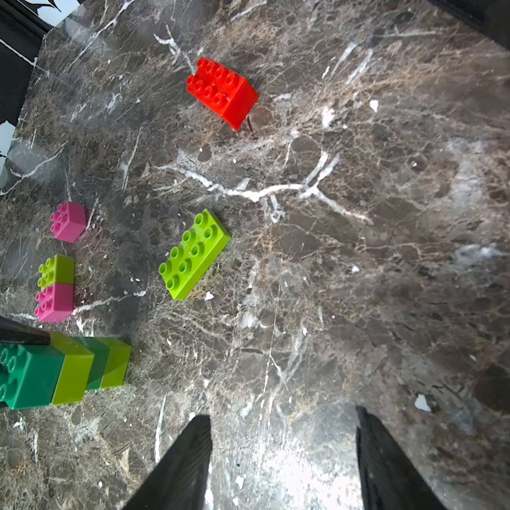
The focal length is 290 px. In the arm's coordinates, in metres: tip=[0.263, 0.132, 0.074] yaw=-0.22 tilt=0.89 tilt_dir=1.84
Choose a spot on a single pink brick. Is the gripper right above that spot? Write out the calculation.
Single pink brick: at (68, 222)
Spot straight below the gripper: (346, 400)
Offset right in the image: about -0.308 m
Offset up in the image: about 0.157 m
Image right, in the arm's axes = (cos(yaw), sin(yaw)) = (cos(-0.22), sin(-0.22)) = (0.976, -0.218)
Image up, in the arm's axes = (-sin(yaw), cos(yaw)) = (0.218, 0.976)
Move = offset right * image right + offset up * image up = -0.308 * (0.976, -0.218) + 0.157 * (0.218, 0.976) = (-0.266, 0.220) m
Target = tip + move = (0.263, 0.132) + (-0.266, 0.220) = (-0.003, 0.352) m
Length of the move = sqrt((-0.266)^2 + 0.220^2) = 0.345 m
Lined up (within 0.02 m)? 0.345 >= 0.02, so no
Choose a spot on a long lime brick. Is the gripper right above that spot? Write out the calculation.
Long lime brick: at (194, 253)
Spot straight below the gripper: (346, 400)
Offset right in the image: about -0.109 m
Offset up in the image: about 0.090 m
Image right, in the arm's axes = (cos(yaw), sin(yaw)) = (cos(-0.22), sin(-0.22)) = (0.976, -0.218)
Image up, in the arm's axes = (-sin(yaw), cos(yaw)) = (0.218, 0.976)
Move = offset right * image right + offset up * image up = -0.109 * (0.976, -0.218) + 0.090 * (0.218, 0.976) = (-0.087, 0.112) m
Target = tip + move = (0.263, 0.132) + (-0.087, 0.112) = (0.176, 0.244) m
Length of the move = sqrt((-0.087)^2 + 0.112^2) = 0.142 m
Lined up (within 0.02 m)? 0.142 >= 0.02, so no
